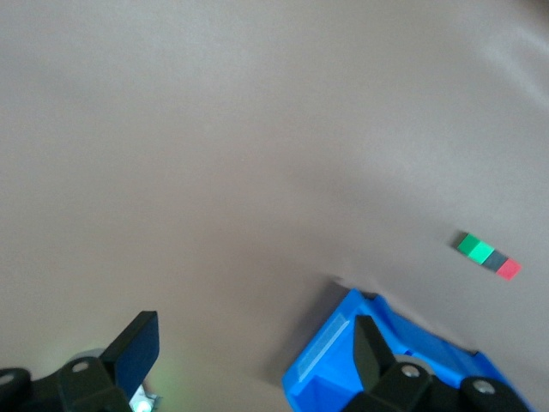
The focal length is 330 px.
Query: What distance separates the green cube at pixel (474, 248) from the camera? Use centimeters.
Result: 56.2 centimeters.
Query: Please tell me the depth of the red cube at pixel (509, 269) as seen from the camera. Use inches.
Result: 22.5 inches.
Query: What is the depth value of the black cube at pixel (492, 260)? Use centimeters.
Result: 56.7 centimeters.
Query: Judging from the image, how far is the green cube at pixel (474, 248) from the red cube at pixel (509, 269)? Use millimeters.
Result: 78 millimeters.
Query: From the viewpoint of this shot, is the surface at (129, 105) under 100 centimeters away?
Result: Yep.
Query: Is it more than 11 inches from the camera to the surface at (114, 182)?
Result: Yep.
